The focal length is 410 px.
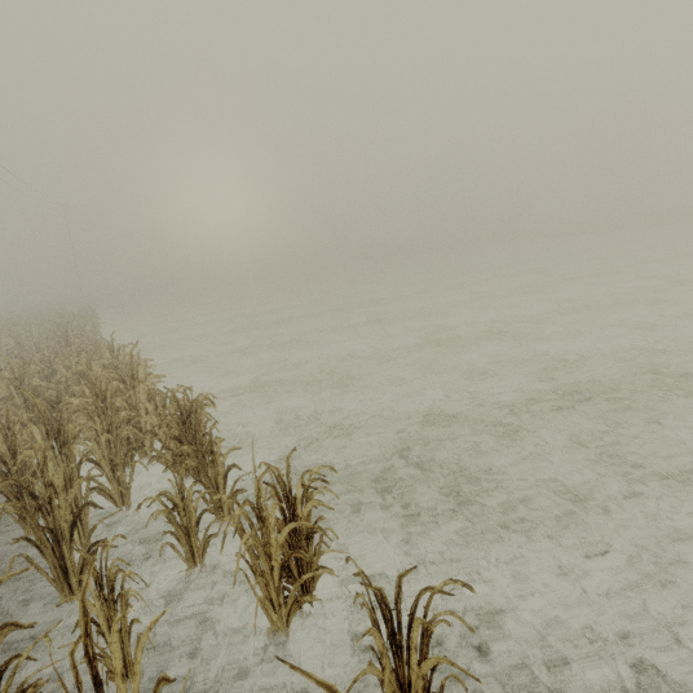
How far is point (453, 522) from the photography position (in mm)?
4673

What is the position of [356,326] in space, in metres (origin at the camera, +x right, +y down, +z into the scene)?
(0.42, -0.83, 16.66)

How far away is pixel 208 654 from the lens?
3655 millimetres

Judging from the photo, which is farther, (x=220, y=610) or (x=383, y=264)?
(x=383, y=264)

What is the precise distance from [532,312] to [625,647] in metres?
12.5

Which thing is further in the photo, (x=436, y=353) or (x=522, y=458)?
(x=436, y=353)

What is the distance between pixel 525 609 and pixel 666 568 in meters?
1.38

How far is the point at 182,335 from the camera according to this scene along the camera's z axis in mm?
21668

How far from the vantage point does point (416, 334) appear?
45.2ft

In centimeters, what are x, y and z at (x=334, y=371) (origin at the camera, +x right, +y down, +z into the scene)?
(-31, 66, 1113)

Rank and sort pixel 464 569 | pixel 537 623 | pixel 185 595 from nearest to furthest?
1. pixel 537 623
2. pixel 464 569
3. pixel 185 595

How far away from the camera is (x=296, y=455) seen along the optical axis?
6.87 meters

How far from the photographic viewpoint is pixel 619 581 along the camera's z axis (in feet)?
11.8

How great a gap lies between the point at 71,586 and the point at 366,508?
10.3 ft

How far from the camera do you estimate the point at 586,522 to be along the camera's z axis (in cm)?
431

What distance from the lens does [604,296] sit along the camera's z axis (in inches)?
583

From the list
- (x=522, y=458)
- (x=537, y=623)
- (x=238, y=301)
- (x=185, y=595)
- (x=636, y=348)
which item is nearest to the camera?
(x=537, y=623)

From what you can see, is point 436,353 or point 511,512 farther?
point 436,353

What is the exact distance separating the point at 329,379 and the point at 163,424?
4825mm

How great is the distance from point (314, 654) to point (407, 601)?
90 cm
